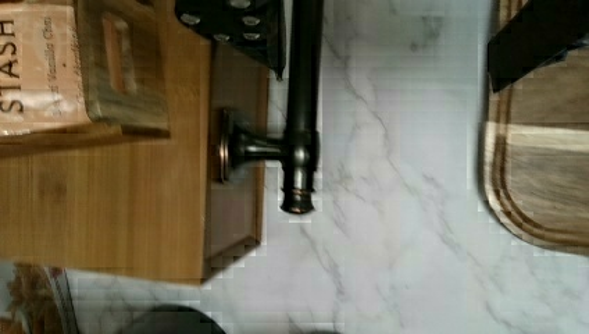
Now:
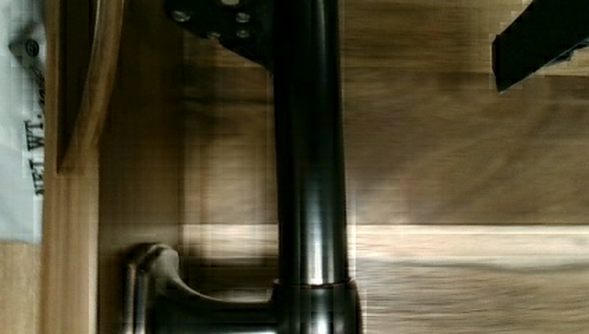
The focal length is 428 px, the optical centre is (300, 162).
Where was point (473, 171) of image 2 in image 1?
out of view
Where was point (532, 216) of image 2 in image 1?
out of view
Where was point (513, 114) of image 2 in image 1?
out of view
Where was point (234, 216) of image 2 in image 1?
[527, 119]
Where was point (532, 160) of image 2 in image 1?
out of view
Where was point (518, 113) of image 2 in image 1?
out of view
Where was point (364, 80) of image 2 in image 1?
out of view
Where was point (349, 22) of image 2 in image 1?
out of view
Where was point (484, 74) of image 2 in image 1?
out of view
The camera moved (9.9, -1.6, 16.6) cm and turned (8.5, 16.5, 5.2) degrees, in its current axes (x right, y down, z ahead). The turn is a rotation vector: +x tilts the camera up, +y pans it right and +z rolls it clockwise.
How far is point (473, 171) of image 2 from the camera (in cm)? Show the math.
In image 1: out of view, so can't triangulate
Estimated depth ≈ 20.2 cm
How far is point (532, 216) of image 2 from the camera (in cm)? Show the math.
In image 1: out of view, so can't triangulate
Estimated depth ≈ 20.2 cm
